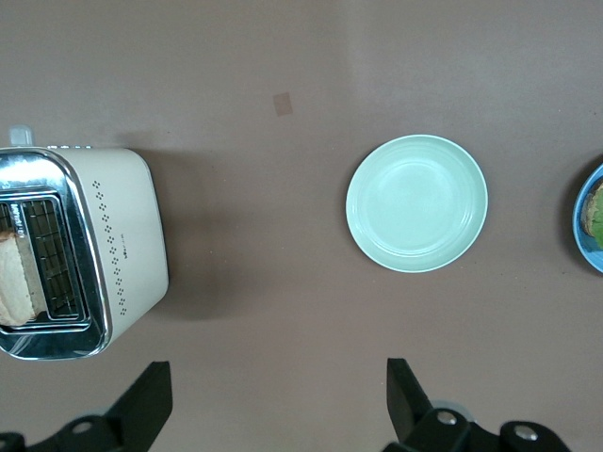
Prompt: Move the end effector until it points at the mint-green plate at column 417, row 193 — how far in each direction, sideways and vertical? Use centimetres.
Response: right 17.4, then up 8.3

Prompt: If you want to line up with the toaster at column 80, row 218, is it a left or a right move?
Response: left

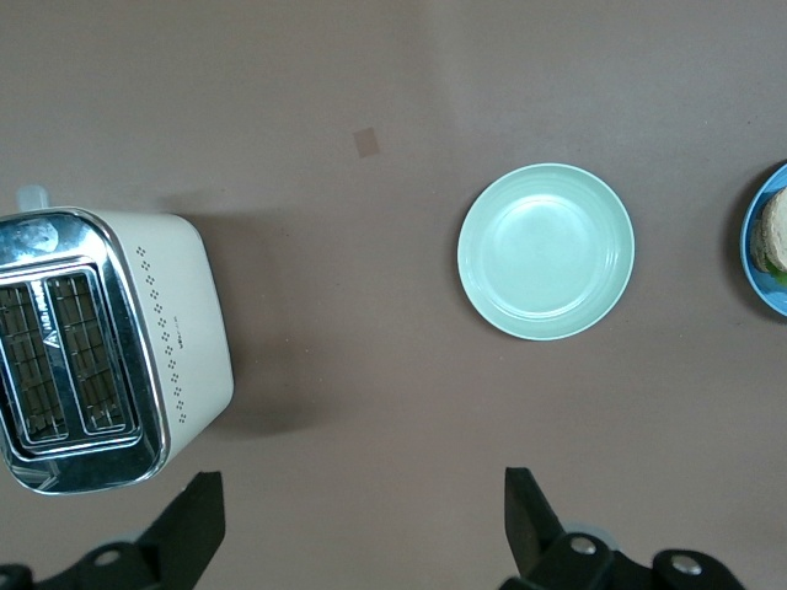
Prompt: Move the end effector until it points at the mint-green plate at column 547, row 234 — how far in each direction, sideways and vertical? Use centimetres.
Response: right 18.3, then up 10.4

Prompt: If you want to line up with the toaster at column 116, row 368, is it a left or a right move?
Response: left

